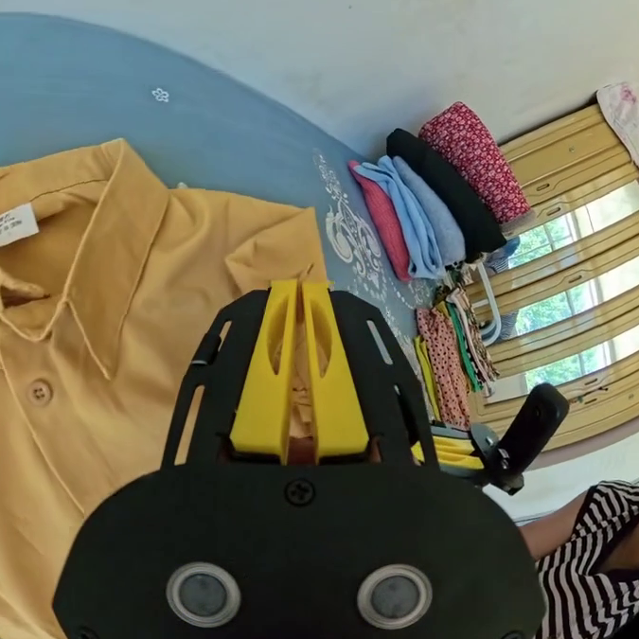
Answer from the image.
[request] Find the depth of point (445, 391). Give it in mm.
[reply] 724 mm
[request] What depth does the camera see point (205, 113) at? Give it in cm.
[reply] 28 cm
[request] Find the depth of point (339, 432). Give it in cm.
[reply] 7 cm
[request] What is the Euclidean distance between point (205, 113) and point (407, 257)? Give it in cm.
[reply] 60 cm
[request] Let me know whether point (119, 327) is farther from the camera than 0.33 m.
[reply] no
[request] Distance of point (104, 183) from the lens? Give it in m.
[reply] 0.14 m
